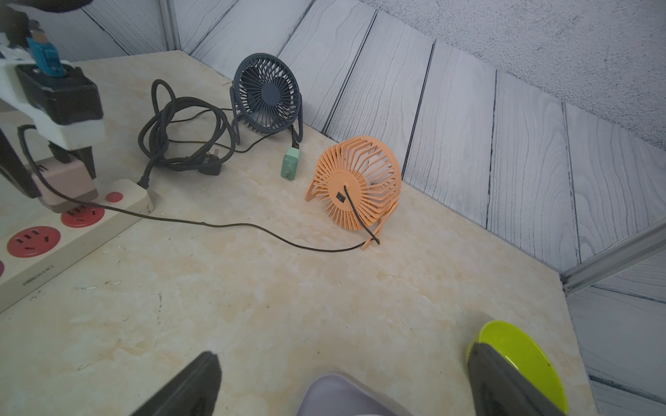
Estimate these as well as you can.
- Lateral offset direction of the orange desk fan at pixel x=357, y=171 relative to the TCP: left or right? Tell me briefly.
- right
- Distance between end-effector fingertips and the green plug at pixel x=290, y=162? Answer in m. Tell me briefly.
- About 0.364 m straight-line.
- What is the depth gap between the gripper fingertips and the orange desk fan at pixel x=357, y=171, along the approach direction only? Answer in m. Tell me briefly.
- 0.268 m more.
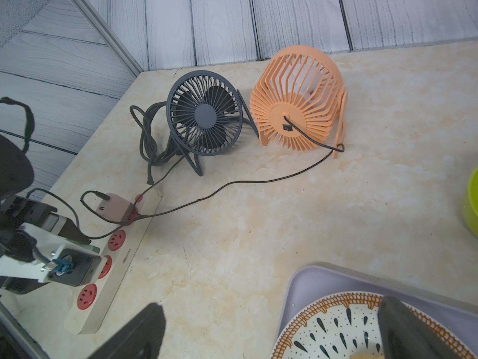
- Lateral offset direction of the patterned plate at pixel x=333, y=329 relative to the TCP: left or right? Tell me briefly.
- right
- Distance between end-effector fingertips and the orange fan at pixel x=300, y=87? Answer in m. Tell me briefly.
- About 0.270 m straight-line.
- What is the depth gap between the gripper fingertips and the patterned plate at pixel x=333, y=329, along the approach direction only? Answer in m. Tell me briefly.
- 0.071 m more.
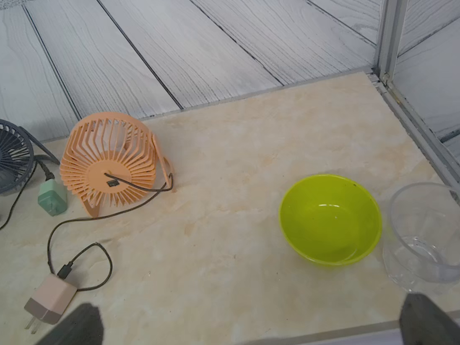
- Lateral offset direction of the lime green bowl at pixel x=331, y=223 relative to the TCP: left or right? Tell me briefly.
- right
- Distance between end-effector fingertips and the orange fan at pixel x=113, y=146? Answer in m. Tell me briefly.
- About 0.334 m straight-line.
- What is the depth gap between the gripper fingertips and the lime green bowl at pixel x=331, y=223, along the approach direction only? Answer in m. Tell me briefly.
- 0.216 m more.
